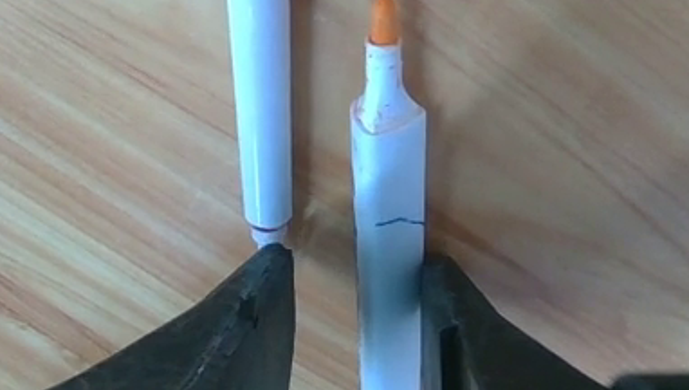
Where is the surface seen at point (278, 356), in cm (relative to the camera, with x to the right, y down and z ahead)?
(-1.2, 2.9, 14.3)

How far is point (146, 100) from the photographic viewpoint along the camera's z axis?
146mm

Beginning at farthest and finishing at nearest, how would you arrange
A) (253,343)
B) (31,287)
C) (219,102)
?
(31,287) → (219,102) → (253,343)

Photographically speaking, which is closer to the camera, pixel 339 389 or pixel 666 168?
pixel 666 168

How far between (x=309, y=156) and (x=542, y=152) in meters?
0.042

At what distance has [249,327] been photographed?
0.112m

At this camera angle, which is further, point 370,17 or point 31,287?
point 31,287

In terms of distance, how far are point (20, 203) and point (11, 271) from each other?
2.5 centimetres

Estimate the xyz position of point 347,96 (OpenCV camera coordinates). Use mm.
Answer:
(1, -17, 132)

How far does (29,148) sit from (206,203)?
0.131 feet

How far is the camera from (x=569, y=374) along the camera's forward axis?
8.7cm

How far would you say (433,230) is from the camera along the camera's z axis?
14.4 centimetres

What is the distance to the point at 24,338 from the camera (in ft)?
0.686

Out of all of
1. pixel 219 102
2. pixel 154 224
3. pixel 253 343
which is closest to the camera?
pixel 253 343

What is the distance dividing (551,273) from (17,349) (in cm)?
14.7

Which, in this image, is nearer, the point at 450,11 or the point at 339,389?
the point at 450,11

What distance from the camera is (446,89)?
4.95 inches

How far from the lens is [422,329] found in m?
0.151

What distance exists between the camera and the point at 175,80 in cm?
14.1

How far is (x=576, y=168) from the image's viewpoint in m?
0.127

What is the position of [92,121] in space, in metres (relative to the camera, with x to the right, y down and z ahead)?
(-0.049, -0.014, 0.154)

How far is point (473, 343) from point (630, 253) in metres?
0.052
